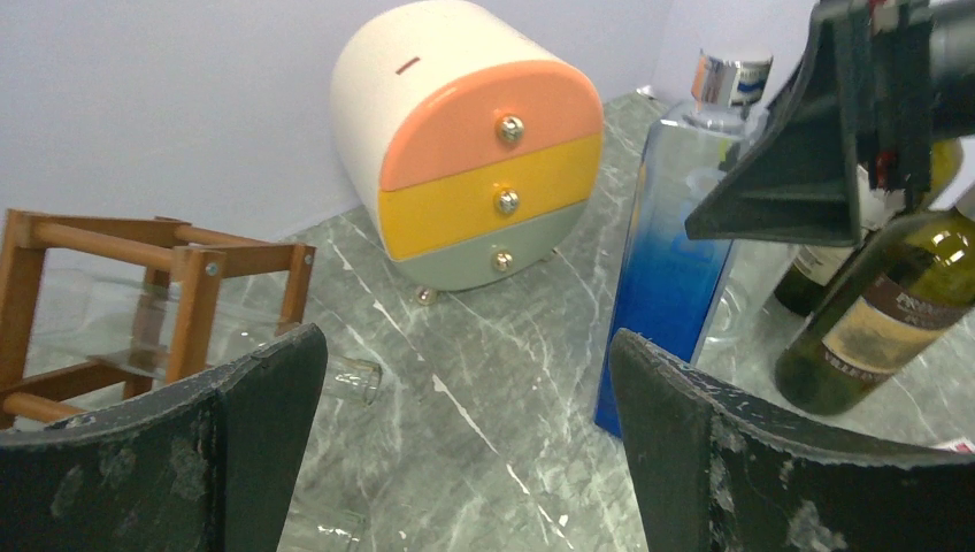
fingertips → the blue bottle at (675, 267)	20.2 cm
